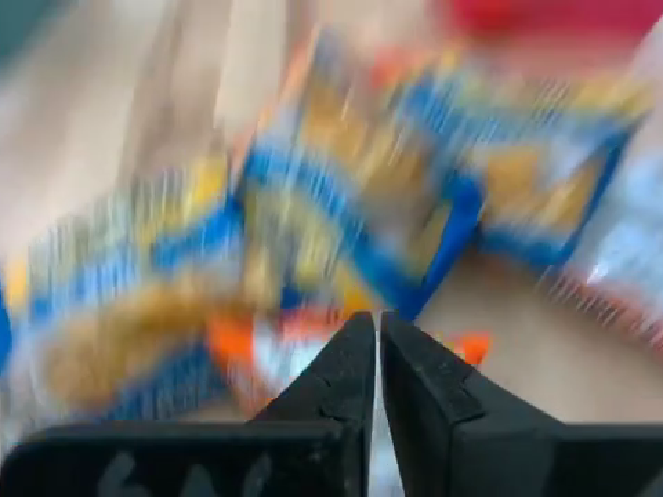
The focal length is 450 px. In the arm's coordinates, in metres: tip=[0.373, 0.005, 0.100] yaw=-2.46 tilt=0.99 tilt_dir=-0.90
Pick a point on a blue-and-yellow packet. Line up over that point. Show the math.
Blue-and-yellow packet: at (98, 303)
Where the gripper would land: (358, 439)
Error right in the image ≈ -0.102 m
Error up in the image ≈ 0.038 m
Image right, in the arm's axes = (cos(yaw), sin(yaw)) = (cos(-2.46), sin(-2.46)) = (-0.777, -0.630)
Image up, in the arm's axes = (-sin(yaw), cos(yaw)) = (0.630, -0.777)
Move = error right * image right + error up * image up = -0.102 * (-0.777, -0.630) + 0.038 * (0.630, -0.777) = (0.103, 0.035) m
New position = tip + move = (0.373, 0.005) + (0.103, 0.035) = (0.476, 0.040) m
Length of the move = sqrt(0.103^2 + 0.035^2) = 0.109 m
Lined up before the move (within 0.02 m)? 0.109 >= 0.02, so no
